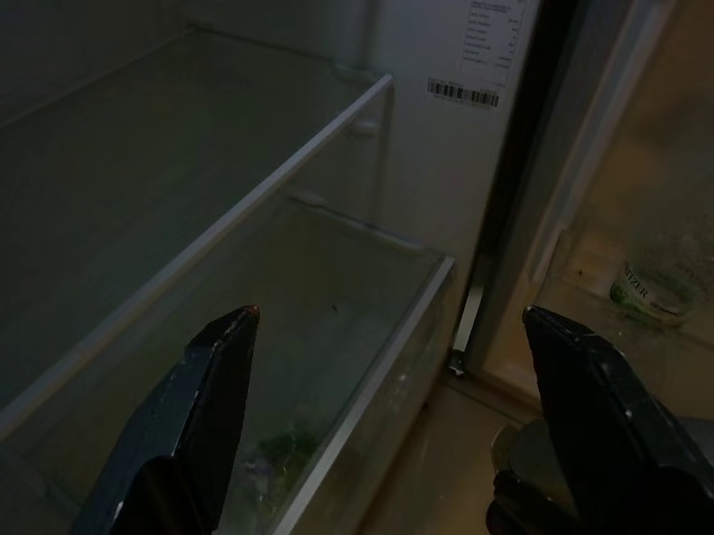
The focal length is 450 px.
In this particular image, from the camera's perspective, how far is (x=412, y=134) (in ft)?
1.392

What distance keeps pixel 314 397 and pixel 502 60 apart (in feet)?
1.373

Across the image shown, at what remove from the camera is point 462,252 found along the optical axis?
512 millimetres

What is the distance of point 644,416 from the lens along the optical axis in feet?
0.231

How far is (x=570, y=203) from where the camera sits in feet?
1.258

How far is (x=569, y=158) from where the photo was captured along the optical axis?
1.177ft

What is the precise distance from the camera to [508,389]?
2.324 ft

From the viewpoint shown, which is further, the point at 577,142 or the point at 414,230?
the point at 414,230

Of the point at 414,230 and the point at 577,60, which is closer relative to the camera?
the point at 577,60

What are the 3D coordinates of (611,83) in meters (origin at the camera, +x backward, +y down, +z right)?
(-0.311, -0.131, 0.179)

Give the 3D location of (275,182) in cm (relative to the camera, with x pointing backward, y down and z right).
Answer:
(-32.0, -6.2, -5.9)

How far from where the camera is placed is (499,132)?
376mm

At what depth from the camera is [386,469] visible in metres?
0.650

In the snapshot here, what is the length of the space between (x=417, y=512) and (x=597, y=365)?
2.127 feet

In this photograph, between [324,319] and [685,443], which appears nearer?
[685,443]

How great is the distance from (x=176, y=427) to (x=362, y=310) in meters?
0.541

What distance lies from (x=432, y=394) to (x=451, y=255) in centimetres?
29.2

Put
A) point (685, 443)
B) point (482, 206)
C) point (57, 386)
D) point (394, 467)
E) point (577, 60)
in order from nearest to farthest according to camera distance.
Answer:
point (685, 443) < point (57, 386) < point (577, 60) < point (482, 206) < point (394, 467)

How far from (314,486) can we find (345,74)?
354 millimetres

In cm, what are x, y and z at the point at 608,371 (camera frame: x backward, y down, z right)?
(-7.9, 1.8, 4.5)

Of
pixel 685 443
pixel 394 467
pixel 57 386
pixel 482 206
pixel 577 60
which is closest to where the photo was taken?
pixel 685 443

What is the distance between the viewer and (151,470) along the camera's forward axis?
2.50 inches

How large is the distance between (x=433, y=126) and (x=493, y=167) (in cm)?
6.7
